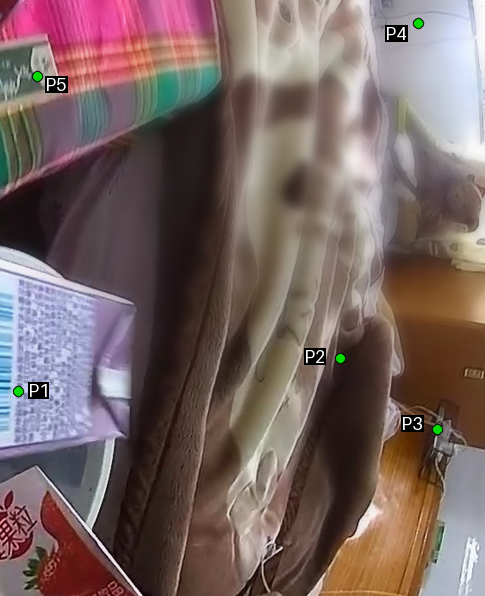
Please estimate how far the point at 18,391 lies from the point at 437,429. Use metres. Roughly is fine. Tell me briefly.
Roughly 2.0 meters in a straight line.
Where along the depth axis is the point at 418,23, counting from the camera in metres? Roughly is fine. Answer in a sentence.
It's 2.3 meters away.
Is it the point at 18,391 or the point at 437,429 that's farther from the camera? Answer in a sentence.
My answer is the point at 437,429.
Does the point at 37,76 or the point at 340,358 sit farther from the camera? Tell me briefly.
The point at 340,358.
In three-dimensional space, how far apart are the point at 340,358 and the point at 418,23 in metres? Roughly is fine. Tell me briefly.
Straight line: 2.0 meters.
